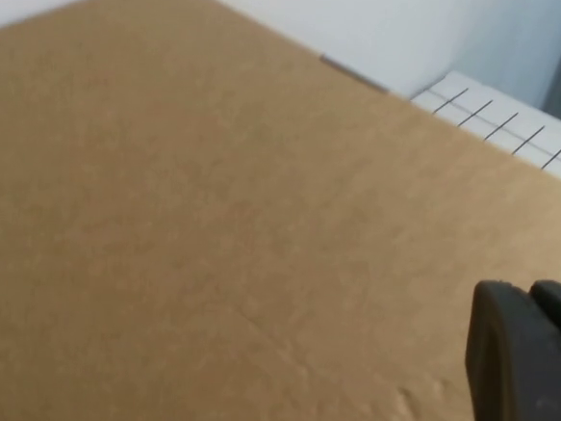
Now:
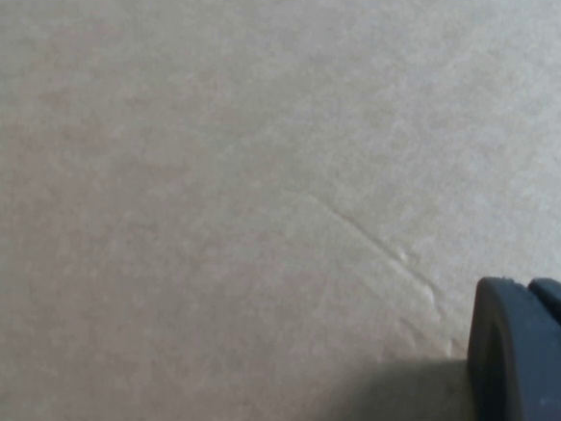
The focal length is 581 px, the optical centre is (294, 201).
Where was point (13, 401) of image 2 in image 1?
out of view
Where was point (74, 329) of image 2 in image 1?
[67, 409]
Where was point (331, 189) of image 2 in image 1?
[242, 303]
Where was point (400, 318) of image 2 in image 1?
[280, 392]
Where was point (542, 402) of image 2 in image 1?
on the gripper
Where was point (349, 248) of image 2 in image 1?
[251, 345]
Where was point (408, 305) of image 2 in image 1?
[286, 383]
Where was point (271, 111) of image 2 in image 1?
[206, 248]
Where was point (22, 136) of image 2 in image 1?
[35, 278]
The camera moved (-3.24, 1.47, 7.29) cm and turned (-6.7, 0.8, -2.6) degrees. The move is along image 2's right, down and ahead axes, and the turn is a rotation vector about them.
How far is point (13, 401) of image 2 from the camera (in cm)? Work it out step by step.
In image 1: out of view, so can't triangulate
Estimated depth ≈ 10.5 cm
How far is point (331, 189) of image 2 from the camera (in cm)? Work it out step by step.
In image 1: (242, 303)
Lens distortion: small
With the camera's turn undone = (242, 303) rotated by (6.7, -0.8, 2.6) degrees = (232, 232)
Parallax in x = 232 - 331 = -99 px
Pixels from centre = 232 - 294 = -62 px
Depth = (focal length · move right - pixels from centre · move ahead) / parallax = (581 · (-3.24) - (-62) · 7.29) / (-99) = (-1882.44 - (-451.98)) / (-99) = -1430.46 / (-99) = 14.4 cm
